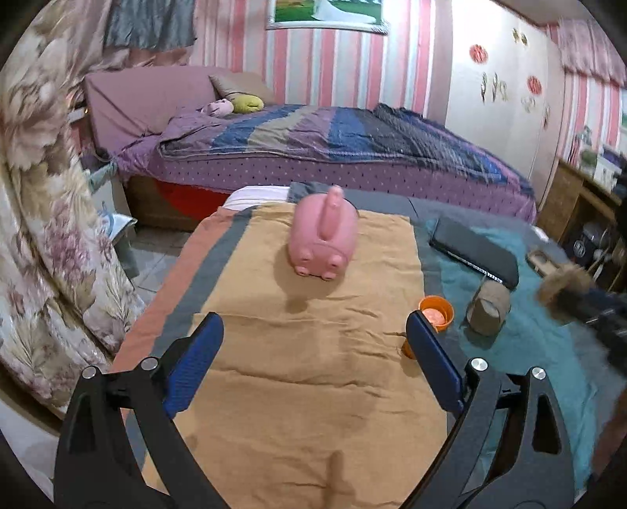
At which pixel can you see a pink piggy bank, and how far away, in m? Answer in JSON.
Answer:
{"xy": [323, 238], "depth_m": 0.229}

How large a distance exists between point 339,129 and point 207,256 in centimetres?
86.1

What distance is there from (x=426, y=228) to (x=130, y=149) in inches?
51.59

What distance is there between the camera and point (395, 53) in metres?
1.852

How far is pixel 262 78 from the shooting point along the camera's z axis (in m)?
2.220

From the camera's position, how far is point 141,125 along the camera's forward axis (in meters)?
1.086

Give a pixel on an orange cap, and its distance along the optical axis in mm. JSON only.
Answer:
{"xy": [436, 312], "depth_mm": 228}

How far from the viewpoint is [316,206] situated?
23.6cm

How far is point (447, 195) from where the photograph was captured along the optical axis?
31.43 inches

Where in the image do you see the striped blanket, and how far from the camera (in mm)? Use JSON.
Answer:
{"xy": [313, 391], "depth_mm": 160}

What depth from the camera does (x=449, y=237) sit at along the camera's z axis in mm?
305

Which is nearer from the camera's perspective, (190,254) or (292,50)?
(190,254)

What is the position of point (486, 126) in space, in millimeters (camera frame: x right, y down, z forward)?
(1638, -1164, 1634)

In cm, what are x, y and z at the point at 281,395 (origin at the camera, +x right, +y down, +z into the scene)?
(-2.3, 10.9, 15.6)

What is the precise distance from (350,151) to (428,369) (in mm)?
819

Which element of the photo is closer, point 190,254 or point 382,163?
point 190,254

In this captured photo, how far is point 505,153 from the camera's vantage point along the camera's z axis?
1718 millimetres

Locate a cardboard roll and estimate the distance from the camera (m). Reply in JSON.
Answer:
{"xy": [487, 309], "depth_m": 0.194}

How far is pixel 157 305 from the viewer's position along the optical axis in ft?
0.677

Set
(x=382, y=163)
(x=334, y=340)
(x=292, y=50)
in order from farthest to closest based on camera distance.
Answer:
(x=292, y=50) → (x=382, y=163) → (x=334, y=340)

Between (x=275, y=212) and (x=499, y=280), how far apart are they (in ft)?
1.093
